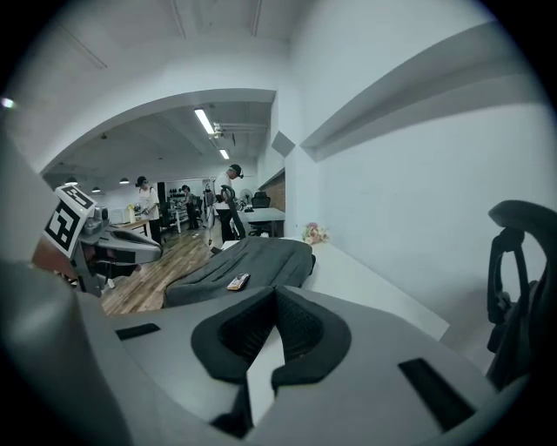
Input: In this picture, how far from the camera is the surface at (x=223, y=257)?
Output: About 43.3 centimetres.
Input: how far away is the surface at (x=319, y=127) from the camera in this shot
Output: About 70.8 centimetres.
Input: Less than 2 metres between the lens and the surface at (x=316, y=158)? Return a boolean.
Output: True
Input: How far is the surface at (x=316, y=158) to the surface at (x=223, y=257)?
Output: About 108.4 centimetres.
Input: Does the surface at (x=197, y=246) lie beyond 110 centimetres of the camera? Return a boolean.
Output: True
